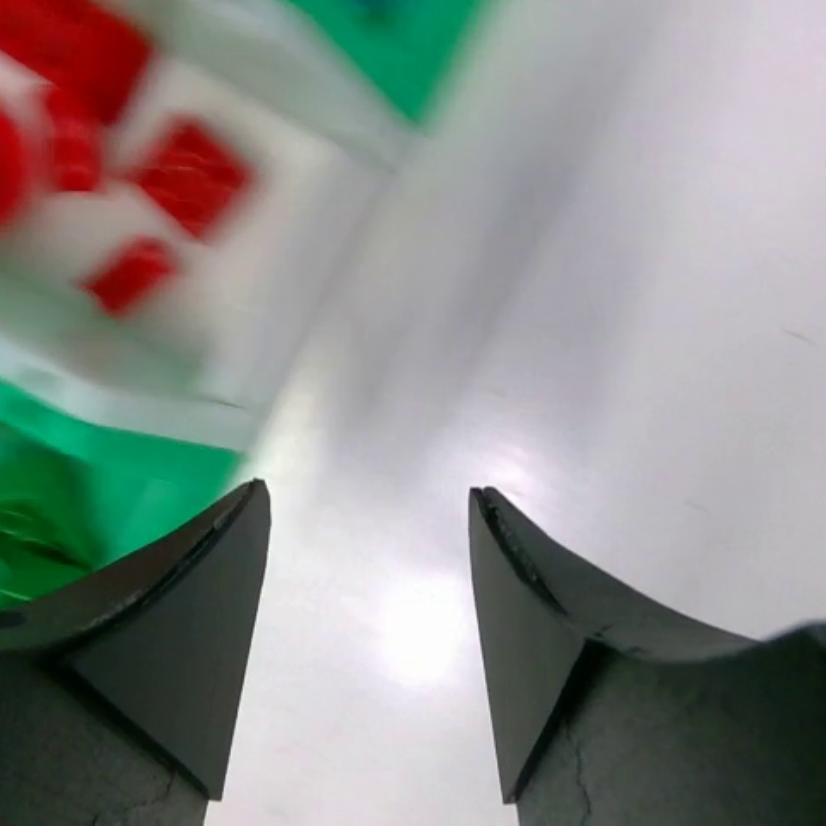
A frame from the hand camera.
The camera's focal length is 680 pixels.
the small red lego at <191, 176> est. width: 29 mm
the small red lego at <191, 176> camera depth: 227 mm
